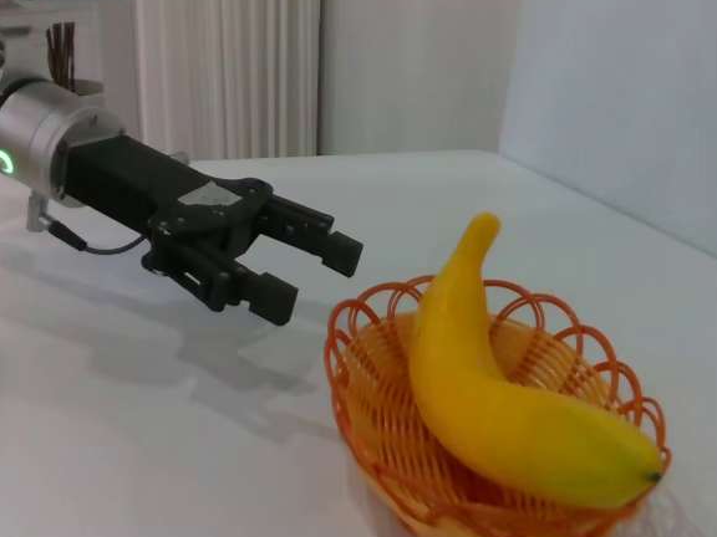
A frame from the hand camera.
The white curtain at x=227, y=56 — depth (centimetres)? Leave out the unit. 159
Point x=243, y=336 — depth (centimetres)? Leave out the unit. 40
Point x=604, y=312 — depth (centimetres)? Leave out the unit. 45
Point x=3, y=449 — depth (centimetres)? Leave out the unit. 30
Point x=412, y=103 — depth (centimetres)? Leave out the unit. 123
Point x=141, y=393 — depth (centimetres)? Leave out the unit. 34
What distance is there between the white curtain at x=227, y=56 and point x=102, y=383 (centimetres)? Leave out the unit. 135
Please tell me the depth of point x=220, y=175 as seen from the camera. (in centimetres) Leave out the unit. 67
